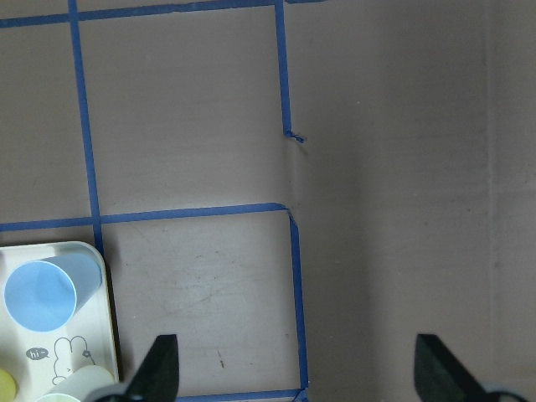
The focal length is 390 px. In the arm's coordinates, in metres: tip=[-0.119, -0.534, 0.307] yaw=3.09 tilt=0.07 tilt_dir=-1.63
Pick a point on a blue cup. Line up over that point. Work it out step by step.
Blue cup: pixel (47, 289)
Going straight down, the gripper lands at: (282, 238)
Error right in the image ≈ -0.279 m
Error up in the image ≈ -0.051 m
Image right, in the arm's axes = (cos(yaw), sin(yaw)) = (cos(3.09), sin(3.09)) = (-0.999, 0.052)
Image up, in the arm's axes = (-sin(yaw), cos(yaw)) = (-0.052, -0.999)
Move = error right × image right + error up × image up = -0.279 × (-0.999, 0.052) + (-0.051) × (-0.052, -0.999) = (0.281, 0.036) m
Target = tip + move = (-0.119, -0.534) + (0.281, 0.036) = (0.162, -0.498) m
Length of the move = √(0.281² + 0.036²) = 0.283 m
Already lined up (within 0.02 m)? 0.283 ≥ 0.02, so no
